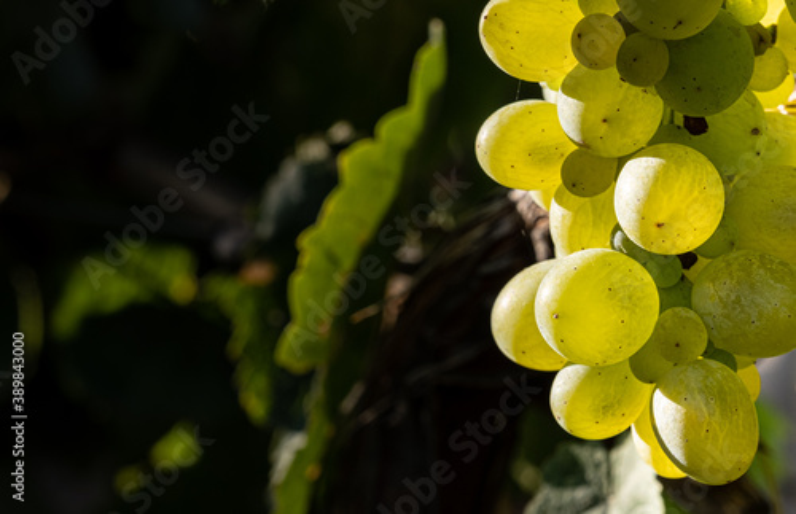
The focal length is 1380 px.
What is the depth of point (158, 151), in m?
0.422
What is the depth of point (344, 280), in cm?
29.0
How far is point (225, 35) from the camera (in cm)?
41.0
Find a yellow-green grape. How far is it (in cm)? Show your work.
Position in the image: (706, 422)
Edges: (682, 365), (731, 481)
Size in pixels = sqrt((731 - 682)**2 + (481 - 365)**2) = 126 px
Physical size ~ 1.8 cm
Depth = focal length * physical size / size in pixels = 1380 * 1.8 / 126 = 19.7 cm
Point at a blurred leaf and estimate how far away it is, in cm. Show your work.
Position in the image: (357, 212)
Edges: (284, 365), (443, 27)
Size in pixels = sqrt((443 - 284)**2 + (365 - 27)**2) = 374 px
Physical size ~ 7.7 cm
Depth = focal length * physical size / size in pixels = 1380 * 7.7 / 374 = 28.4 cm
